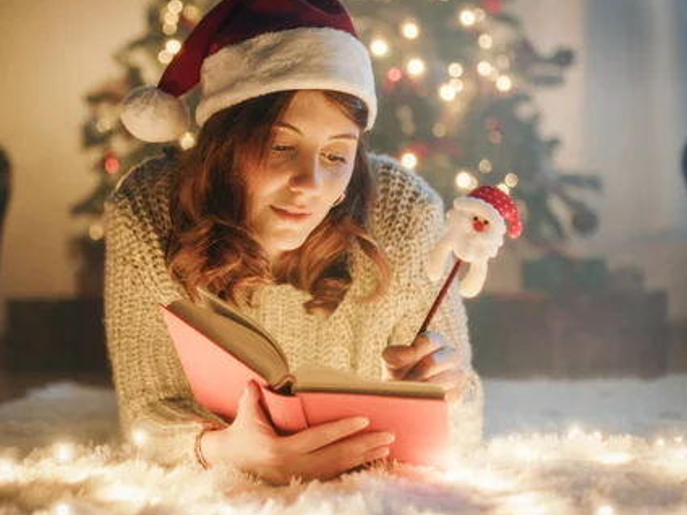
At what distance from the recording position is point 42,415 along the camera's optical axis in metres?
1.61

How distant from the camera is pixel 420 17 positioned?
2368mm

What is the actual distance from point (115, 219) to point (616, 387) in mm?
1072

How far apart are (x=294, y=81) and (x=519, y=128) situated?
1520 mm

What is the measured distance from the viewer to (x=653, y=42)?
10.7ft

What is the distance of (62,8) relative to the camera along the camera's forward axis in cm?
327

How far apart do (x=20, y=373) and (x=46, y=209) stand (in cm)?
104

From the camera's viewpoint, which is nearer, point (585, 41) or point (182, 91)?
point (182, 91)

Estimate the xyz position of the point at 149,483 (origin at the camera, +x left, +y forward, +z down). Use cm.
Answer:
(20, 100, 24)

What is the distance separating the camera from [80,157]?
128 inches

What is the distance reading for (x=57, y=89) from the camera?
3259mm

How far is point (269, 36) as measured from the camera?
3.44ft

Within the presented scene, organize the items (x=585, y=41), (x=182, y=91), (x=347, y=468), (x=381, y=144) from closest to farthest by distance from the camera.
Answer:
(x=347, y=468) < (x=182, y=91) < (x=381, y=144) < (x=585, y=41)

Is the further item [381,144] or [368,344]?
[381,144]

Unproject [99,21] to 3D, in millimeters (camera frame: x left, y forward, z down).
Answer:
(836, 3252, -809)

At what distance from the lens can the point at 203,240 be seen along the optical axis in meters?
1.11

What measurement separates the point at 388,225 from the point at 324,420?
355 mm

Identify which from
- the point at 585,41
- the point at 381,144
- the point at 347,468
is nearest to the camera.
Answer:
the point at 347,468

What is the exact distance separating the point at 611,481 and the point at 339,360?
39 centimetres

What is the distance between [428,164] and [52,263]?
1576 mm

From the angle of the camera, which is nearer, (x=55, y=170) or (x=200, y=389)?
(x=200, y=389)

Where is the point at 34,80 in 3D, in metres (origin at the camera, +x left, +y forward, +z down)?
(1.07, 3.27, -0.61)

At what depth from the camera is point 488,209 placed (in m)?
0.92
